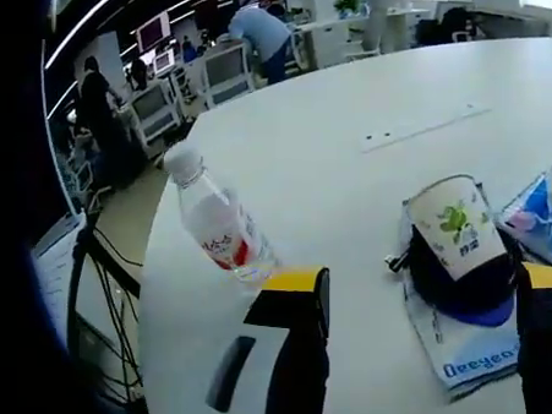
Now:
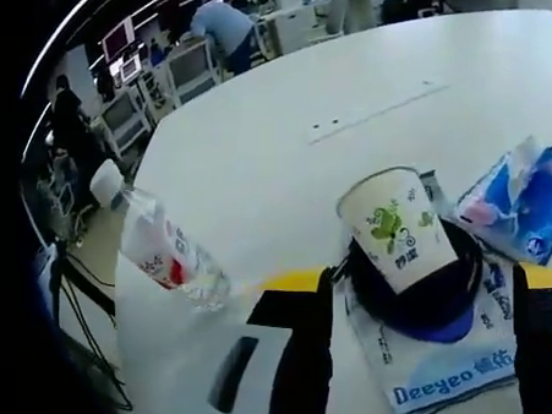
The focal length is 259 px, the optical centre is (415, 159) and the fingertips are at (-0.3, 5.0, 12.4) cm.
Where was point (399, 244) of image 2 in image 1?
[464, 236]
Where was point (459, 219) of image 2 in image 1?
[503, 225]
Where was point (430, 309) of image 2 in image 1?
[479, 295]
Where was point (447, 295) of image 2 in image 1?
[494, 284]
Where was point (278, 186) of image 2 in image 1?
[333, 188]
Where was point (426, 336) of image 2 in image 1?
[473, 319]
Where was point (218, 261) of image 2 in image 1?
[275, 249]
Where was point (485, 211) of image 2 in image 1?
[525, 218]
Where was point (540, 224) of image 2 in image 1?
out of view
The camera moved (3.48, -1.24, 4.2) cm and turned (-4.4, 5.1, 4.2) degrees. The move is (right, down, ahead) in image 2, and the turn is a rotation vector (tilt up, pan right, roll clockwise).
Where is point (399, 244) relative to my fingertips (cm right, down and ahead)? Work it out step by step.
Same point in image 1: (464, 236)
Lens distortion: too large to triangulate
Depth by eye ≈ 16.2 cm
Right of the camera ≈ -1.1 cm
Down from the camera ≈ 5.5 cm
From the fingertips = (right, down, depth) - fingertips = (-1.1, 5.5, 16.2) - (-0.3, 5.0, 12.4) = (-0.8, 0.5, 3.8) cm
If I closed now, would that point be between the fingertips? no
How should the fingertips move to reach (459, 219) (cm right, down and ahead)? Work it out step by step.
Same point in image 1: (503, 225)
Lens distortion: too large to triangulate
Depth by eye ≈ 23.4 cm
Right of the camera ≈ 4.1 cm
Down from the camera ≈ 5.6 cm
From the fingertips = (right, down, depth) - fingertips = (4.1, 5.6, 23.4) - (-0.3, 5.0, 12.4) = (4.4, 0.6, 11.0) cm
If I closed now, would that point be between the fingertips? no
